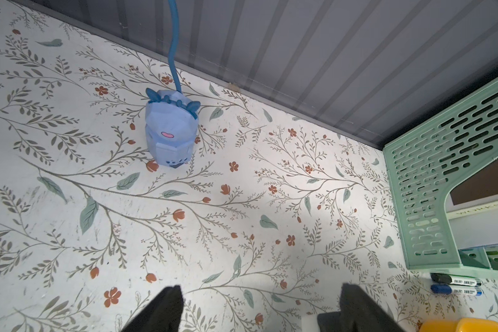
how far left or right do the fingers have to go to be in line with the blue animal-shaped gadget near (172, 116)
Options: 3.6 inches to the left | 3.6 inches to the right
3.6 inches to the left
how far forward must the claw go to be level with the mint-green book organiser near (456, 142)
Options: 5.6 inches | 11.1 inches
11.1 inches
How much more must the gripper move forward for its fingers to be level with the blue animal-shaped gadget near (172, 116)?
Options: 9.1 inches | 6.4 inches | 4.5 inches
6.4 inches
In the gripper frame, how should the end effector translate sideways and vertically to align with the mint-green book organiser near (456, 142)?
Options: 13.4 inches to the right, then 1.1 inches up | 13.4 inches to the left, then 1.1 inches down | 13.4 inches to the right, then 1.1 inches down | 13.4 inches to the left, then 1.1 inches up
13.4 inches to the right, then 1.1 inches down
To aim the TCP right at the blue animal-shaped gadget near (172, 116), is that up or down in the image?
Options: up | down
up
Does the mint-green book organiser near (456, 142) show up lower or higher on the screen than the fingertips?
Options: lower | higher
higher
